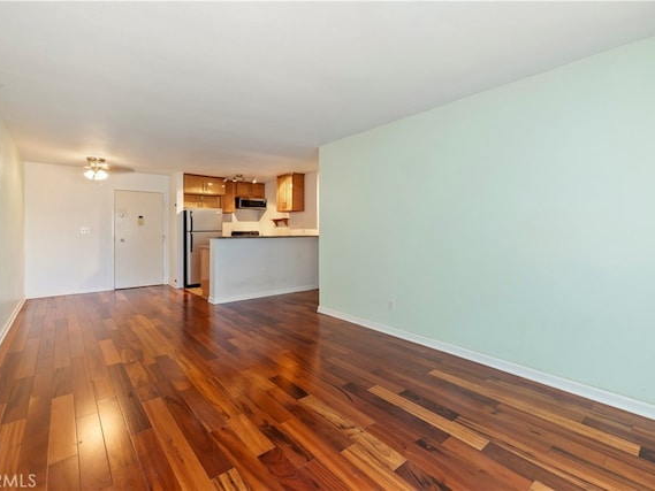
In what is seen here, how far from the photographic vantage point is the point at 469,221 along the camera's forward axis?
116 inches

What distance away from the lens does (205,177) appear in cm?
664

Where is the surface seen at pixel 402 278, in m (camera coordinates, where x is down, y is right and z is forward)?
(0.36, 0.81, 3.49)

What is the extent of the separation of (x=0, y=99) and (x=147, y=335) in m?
2.58

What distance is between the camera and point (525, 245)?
2.62m

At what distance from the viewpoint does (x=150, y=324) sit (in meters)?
3.82

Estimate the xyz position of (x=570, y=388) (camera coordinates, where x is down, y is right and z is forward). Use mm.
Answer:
(1046, 1772, 2406)

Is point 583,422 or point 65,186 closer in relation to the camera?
point 583,422

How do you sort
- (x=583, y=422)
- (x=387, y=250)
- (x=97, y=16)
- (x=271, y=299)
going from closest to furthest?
(x=97, y=16)
(x=583, y=422)
(x=387, y=250)
(x=271, y=299)

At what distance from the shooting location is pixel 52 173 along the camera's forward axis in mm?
5379

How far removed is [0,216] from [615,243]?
18.2 ft

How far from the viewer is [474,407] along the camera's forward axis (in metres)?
2.16

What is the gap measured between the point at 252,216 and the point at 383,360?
5718 millimetres

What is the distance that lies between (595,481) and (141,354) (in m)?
3.30

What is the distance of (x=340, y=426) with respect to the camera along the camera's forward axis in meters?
1.91

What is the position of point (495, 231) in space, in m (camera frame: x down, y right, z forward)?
(-0.12, 1.43, 2.78)

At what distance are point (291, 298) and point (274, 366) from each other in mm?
2703

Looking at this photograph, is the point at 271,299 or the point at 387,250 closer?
the point at 387,250

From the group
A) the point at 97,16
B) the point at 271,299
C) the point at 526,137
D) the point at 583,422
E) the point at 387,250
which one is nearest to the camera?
the point at 97,16

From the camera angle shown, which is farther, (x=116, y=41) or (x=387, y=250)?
(x=387, y=250)

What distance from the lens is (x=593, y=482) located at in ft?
5.11

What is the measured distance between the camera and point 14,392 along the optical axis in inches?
85.6

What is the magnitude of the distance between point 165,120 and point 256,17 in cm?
202
